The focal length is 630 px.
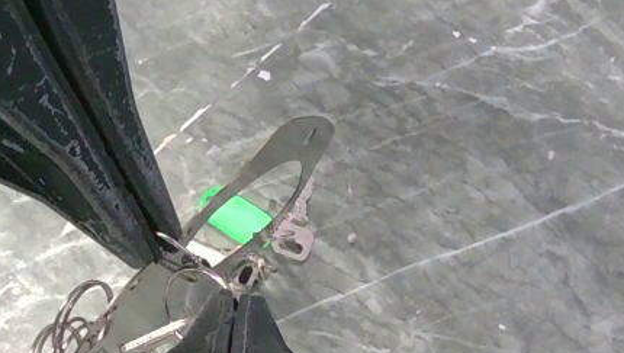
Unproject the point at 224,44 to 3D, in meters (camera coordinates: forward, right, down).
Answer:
(0.391, -0.055, -0.080)

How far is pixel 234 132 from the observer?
1.236 ft

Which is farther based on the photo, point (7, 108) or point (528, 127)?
point (528, 127)

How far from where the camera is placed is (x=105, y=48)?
0.114m

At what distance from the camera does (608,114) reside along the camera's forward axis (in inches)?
15.74

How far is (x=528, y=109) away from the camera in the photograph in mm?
396

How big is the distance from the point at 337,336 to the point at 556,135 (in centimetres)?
18.0

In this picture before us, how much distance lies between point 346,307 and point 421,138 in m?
0.111

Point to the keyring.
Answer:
(286, 144)

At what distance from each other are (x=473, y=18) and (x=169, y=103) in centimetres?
19.6

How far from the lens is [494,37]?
1.334 feet

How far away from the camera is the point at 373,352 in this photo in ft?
1.150

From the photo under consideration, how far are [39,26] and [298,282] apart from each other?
270 mm

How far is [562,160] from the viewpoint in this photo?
390 mm

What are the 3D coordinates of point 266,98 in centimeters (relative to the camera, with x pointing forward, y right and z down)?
(38.4, -2.8, -4.7)

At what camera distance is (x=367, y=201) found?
37.3 cm

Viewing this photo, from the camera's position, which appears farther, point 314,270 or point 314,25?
point 314,25

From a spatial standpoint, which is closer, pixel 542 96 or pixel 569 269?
pixel 569 269

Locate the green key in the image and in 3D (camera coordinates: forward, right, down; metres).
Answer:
(234, 217), at (0.362, -0.045, 0.024)
